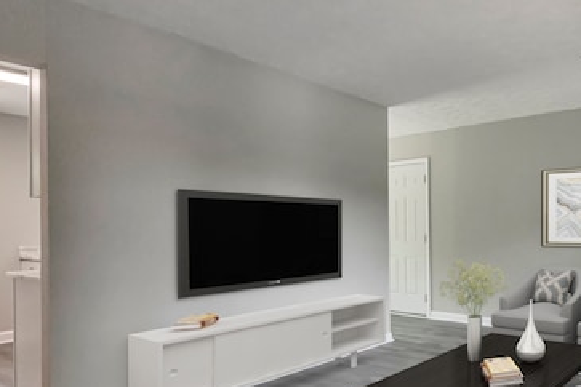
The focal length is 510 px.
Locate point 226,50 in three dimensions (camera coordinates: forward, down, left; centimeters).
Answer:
(396, -104, 44)

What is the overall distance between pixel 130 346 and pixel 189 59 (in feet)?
6.44

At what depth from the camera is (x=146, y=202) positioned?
3.46 metres

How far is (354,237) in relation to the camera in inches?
196

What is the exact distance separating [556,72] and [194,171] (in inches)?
121

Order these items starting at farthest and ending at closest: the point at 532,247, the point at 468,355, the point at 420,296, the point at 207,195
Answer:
the point at 420,296 → the point at 532,247 → the point at 207,195 → the point at 468,355

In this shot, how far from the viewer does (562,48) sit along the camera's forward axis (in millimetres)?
3589

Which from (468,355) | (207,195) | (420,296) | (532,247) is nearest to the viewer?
(468,355)

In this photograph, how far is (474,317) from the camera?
2.91m

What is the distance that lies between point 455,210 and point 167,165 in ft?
13.1

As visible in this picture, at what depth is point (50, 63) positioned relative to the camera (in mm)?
3127

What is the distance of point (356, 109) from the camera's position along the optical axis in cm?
510

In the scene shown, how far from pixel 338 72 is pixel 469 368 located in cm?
266

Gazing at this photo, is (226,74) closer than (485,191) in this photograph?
Yes

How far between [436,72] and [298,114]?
1235 millimetres

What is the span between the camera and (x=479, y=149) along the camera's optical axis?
609 cm

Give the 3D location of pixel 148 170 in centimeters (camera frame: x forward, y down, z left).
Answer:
(348, -14, 89)

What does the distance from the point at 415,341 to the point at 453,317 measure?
1262mm

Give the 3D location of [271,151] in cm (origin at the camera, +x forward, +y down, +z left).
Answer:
(427, -34, 13)

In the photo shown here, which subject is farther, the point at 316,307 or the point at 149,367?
the point at 316,307

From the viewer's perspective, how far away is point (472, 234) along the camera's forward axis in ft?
19.9

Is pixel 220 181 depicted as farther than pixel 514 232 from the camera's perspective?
No

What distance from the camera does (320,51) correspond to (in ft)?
12.8
